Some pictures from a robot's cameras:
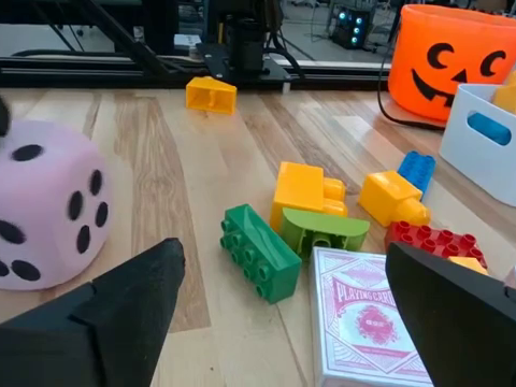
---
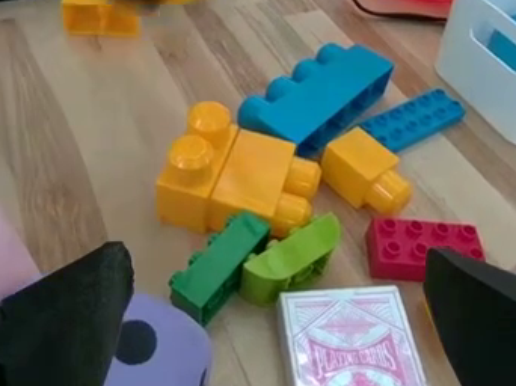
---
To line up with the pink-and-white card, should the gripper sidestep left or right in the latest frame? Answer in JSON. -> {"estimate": "right"}
